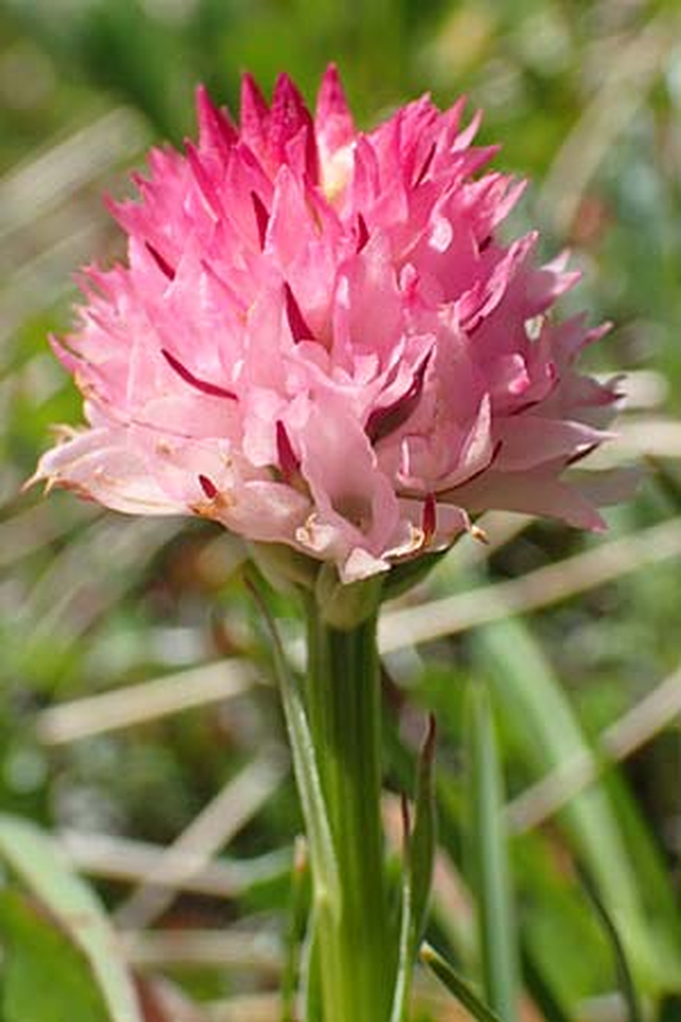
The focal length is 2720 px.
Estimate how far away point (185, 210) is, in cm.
9.7
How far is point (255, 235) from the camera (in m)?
0.10
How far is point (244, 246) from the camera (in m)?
0.10
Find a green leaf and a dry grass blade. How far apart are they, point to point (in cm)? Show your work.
Green leaf: at (303, 766), depth ≈ 9.9 cm
Dry grass blade: at (148, 861), depth ≈ 14.7 cm
Gap across the image ≈ 1.3 cm
Depth gap = 14.7 − 9.9 = 4.8 cm
Distance = √(gap across the image² + depth gap²) = √(1.3² + 4.8²) = 5.0 cm
